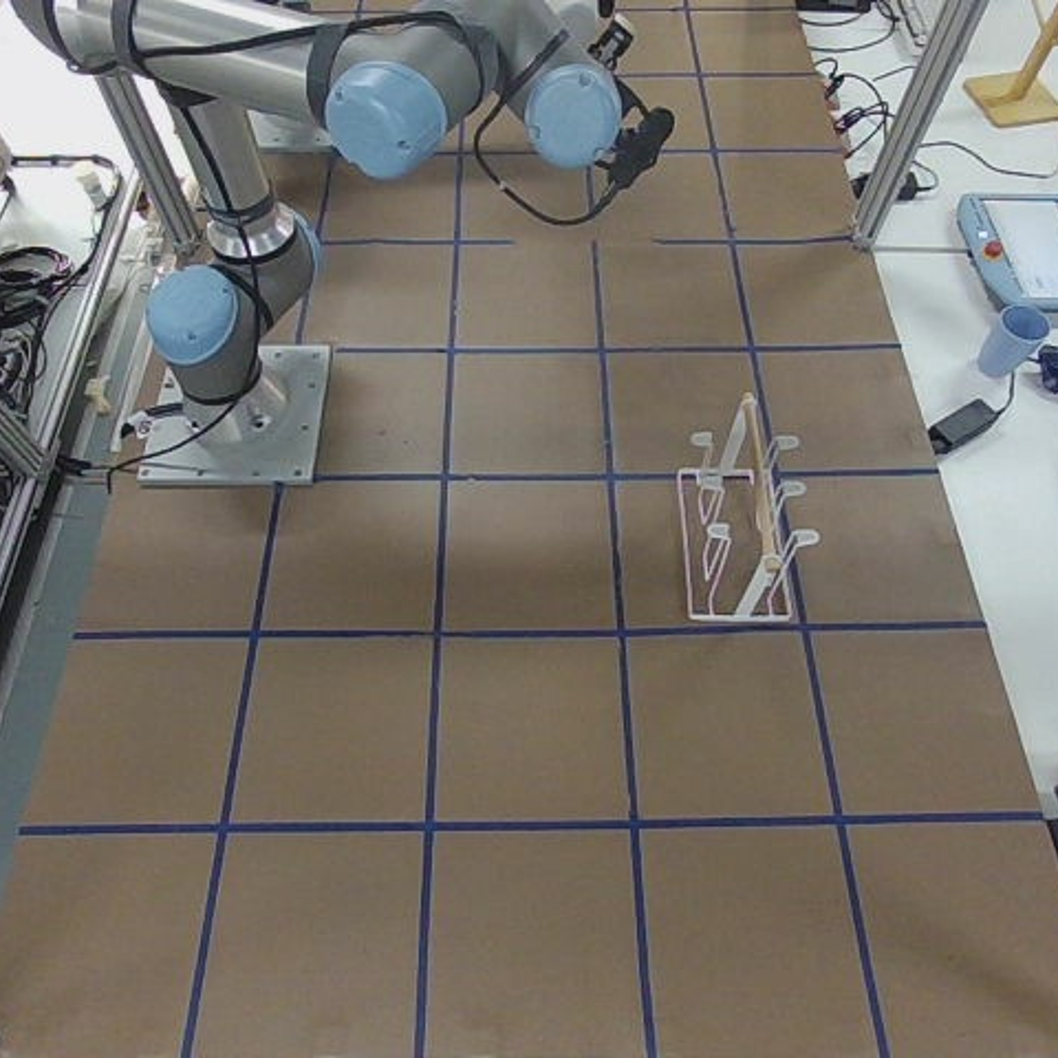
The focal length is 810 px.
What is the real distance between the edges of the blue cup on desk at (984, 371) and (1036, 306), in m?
0.125
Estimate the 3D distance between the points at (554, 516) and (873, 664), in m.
0.457
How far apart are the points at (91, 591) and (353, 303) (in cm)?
60.1
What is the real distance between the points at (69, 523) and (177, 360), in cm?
125.6
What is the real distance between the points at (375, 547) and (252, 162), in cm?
50.6
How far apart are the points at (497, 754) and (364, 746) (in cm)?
16.1
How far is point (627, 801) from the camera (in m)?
0.955
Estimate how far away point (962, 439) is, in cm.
128.9
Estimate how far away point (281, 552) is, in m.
1.120
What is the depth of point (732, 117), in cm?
157.9
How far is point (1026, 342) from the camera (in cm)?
129.7
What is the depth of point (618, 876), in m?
0.916
